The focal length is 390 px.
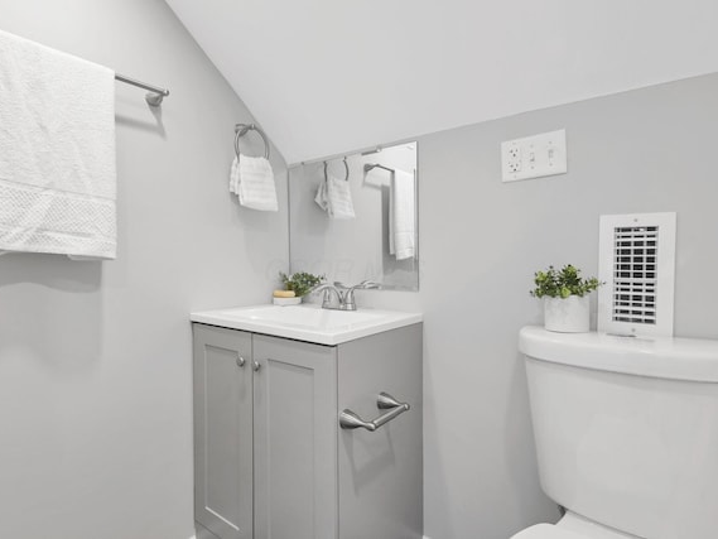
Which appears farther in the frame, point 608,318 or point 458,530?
point 458,530

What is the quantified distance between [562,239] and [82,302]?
4.62ft

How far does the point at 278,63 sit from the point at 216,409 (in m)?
1.24

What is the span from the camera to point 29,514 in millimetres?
1031

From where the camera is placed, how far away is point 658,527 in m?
0.86

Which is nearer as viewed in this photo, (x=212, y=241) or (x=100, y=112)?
(x=100, y=112)

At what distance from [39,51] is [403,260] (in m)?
1.21

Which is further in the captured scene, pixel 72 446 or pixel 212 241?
pixel 212 241

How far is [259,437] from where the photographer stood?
3.91 ft

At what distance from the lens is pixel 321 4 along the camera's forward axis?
119 centimetres

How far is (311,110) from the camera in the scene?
4.93 ft

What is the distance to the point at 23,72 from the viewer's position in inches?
37.4

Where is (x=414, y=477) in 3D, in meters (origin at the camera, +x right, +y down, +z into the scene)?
(0.19, 0.71, 1.35)

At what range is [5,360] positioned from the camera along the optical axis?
0.99 m

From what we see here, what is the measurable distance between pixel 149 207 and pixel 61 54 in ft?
1.52

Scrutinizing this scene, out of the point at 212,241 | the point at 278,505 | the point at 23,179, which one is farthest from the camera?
the point at 212,241

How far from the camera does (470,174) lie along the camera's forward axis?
50.7 inches

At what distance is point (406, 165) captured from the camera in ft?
4.65

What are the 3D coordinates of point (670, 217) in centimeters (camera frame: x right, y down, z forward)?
(77, -13, 100)

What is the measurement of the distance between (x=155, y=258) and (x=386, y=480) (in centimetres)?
104

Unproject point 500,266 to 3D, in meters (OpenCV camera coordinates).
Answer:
(0.44, -0.01, 1.24)

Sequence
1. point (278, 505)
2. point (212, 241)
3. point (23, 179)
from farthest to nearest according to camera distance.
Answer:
point (212, 241) > point (278, 505) > point (23, 179)

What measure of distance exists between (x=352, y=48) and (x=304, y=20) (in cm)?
18
